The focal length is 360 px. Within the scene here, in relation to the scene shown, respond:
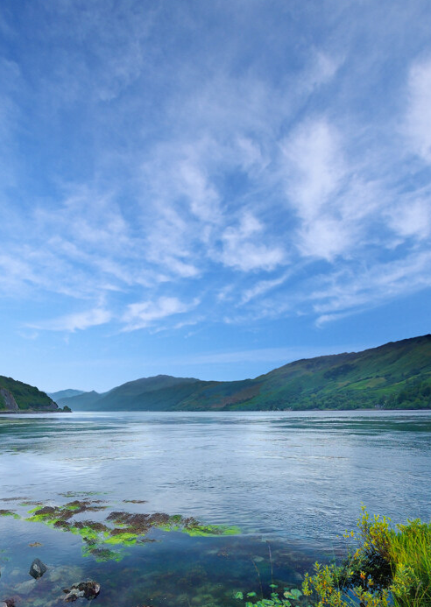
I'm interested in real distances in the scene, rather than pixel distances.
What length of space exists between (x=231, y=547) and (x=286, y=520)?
14.8ft

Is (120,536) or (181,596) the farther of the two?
(120,536)

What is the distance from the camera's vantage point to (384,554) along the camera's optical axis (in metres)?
11.7

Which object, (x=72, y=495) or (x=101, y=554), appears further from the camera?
(x=72, y=495)

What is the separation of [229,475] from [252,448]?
69.1 ft

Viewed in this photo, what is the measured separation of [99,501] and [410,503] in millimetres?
17474

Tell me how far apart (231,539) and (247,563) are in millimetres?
2716

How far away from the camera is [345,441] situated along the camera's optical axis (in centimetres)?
5834

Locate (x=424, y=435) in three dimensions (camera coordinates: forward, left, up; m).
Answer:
(63.67, -35.07, -22.60)

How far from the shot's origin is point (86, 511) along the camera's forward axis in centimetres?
1926

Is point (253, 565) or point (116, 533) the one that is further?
point (116, 533)

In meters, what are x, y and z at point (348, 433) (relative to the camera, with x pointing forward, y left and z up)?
(75.65, -26.66, -26.60)

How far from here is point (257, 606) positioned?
9.89 m

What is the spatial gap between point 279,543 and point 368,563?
3.97m

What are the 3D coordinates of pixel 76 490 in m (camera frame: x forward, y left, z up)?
(24.26, 9.37, -12.70)

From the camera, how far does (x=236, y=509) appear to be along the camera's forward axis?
20264 millimetres

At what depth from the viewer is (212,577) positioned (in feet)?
38.9

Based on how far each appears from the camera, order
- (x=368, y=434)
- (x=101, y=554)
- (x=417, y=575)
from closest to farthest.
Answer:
(x=417, y=575), (x=101, y=554), (x=368, y=434)

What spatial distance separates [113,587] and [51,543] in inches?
201

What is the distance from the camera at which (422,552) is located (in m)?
10.3

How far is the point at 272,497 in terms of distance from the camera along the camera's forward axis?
75.0 ft

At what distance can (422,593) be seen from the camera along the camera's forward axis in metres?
8.38

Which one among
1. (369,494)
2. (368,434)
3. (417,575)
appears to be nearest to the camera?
(417,575)
